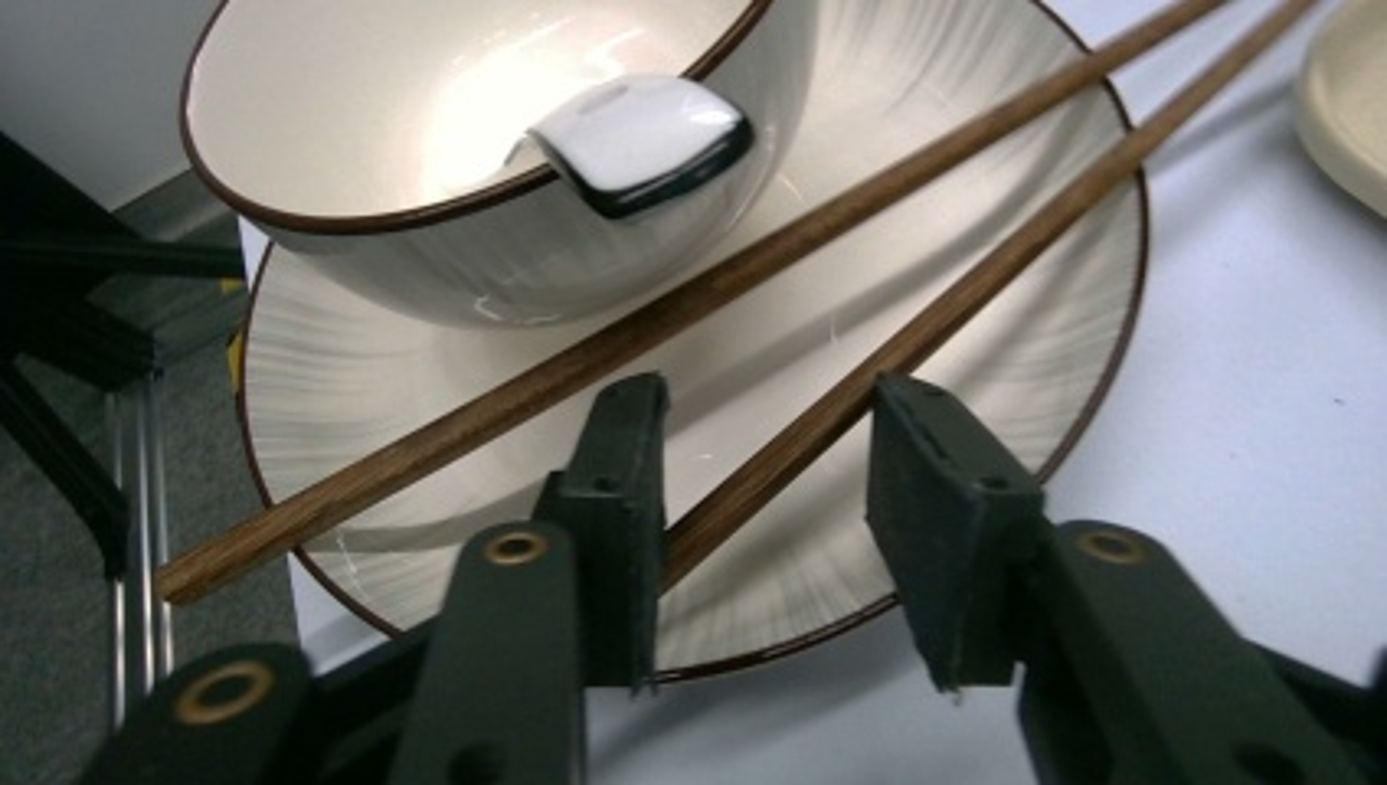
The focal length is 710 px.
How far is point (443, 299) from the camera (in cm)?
11.4
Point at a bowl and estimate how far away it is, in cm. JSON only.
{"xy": [364, 106], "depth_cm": 15.0}
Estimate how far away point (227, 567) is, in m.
0.118
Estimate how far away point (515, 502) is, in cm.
14.6
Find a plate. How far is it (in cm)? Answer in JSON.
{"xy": [358, 371], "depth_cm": 16.5}
